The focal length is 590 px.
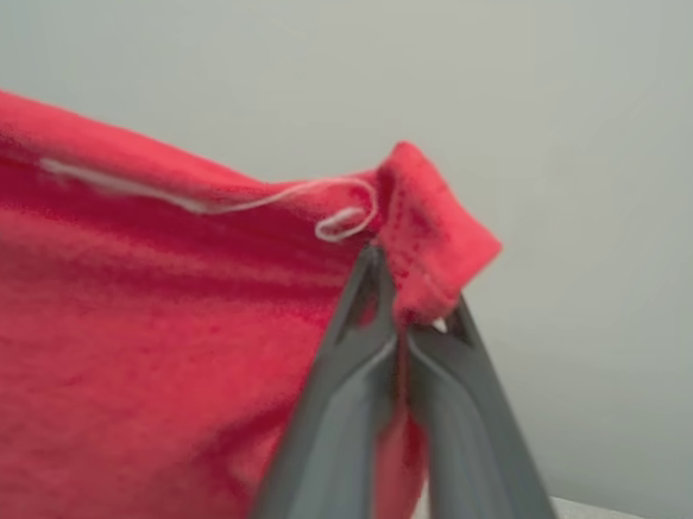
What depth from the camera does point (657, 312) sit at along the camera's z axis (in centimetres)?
57.4

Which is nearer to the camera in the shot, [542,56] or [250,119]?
[542,56]

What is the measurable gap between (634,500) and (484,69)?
0.556 metres

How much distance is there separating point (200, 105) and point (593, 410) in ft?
1.792

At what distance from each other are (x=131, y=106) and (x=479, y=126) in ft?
1.217

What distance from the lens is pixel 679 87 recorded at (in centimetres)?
46.0

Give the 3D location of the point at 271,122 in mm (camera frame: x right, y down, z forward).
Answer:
(-75, -139, 587)

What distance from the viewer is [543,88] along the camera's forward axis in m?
0.493

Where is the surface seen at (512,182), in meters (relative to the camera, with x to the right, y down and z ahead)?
(0.161, -0.074, 0.546)

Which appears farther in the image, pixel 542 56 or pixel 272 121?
pixel 272 121

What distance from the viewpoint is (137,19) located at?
1.873ft

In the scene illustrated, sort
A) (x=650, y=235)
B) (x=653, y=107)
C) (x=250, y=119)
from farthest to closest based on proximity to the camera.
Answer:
(x=250, y=119) > (x=650, y=235) > (x=653, y=107)

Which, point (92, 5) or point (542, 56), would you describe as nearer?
point (542, 56)

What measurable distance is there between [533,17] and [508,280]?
266 millimetres

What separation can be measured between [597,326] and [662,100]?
0.800 ft

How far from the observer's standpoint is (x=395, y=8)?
495 millimetres

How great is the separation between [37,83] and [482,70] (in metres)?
0.484

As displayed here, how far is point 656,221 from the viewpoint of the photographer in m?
0.526

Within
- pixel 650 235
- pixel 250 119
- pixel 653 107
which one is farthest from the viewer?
pixel 250 119

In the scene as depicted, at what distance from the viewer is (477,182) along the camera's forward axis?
55.7cm

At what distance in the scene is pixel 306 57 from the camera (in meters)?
0.541

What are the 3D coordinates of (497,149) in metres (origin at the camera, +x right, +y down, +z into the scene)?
(0.143, -0.104, 0.533)

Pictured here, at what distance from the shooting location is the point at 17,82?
0.637 metres
